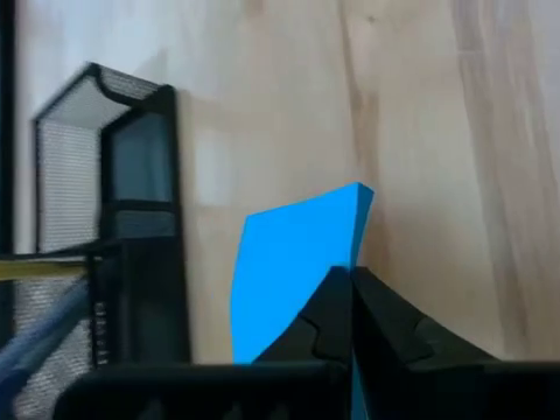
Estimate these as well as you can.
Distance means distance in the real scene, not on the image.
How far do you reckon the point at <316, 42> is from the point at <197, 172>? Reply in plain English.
About 10.5 cm apart.
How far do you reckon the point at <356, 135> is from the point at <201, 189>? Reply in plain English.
About 11.0 cm apart.
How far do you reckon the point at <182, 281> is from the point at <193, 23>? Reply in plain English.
About 16.5 cm apart.
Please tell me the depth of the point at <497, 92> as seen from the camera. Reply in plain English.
It's 12.2 cm away.
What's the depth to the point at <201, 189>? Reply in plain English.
Close to 23.4 cm.
